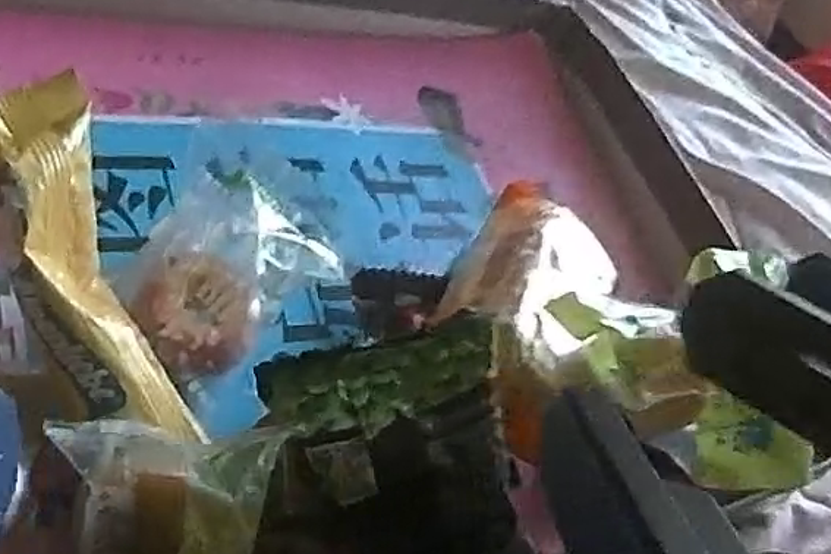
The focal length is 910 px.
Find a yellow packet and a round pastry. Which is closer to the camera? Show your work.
Yellow packet: pixel (24, 150), depth: about 18.2 cm
Round pastry: pixel (195, 302), depth: about 20.8 cm
Compare the depths: 18.2 < 20.8
Answer: yellow packet
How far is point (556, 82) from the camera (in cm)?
36.9
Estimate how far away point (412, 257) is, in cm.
28.4
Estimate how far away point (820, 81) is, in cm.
137.9
